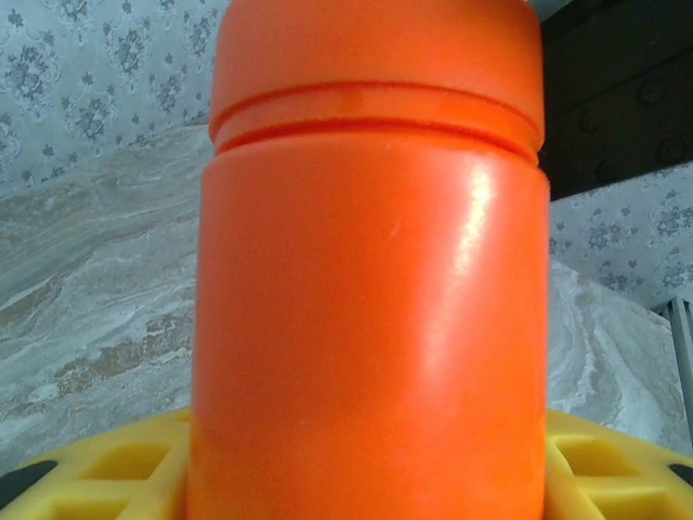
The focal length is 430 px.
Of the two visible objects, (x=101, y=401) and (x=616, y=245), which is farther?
(x=616, y=245)

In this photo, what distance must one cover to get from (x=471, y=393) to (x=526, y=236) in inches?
0.83

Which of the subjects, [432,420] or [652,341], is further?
[652,341]

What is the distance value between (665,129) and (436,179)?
7.7 cm

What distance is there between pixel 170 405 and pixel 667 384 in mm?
527

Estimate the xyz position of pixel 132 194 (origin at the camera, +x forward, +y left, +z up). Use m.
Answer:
(0.458, 0.238, 0.072)

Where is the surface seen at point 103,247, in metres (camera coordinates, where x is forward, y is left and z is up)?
(0.398, 0.234, 0.012)

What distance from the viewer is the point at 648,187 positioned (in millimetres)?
566

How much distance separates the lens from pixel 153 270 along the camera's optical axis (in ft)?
1.298

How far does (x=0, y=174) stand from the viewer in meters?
0.415

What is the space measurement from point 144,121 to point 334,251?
0.594 m

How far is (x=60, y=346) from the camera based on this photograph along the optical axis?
32.1 cm

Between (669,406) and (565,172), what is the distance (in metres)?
0.482

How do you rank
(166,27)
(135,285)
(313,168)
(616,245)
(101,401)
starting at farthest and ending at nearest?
(616,245)
(166,27)
(135,285)
(101,401)
(313,168)

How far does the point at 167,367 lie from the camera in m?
0.334

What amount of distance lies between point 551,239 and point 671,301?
0.192m

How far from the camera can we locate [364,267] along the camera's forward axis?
47 mm

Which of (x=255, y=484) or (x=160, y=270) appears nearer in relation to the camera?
(x=255, y=484)

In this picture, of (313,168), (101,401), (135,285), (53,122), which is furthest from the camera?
(53,122)

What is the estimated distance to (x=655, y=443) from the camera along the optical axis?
0.417 metres

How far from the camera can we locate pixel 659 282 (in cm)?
62.3

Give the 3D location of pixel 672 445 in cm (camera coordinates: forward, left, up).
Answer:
(42.1, -32.2, -18.5)

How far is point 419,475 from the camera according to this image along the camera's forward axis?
0.048m
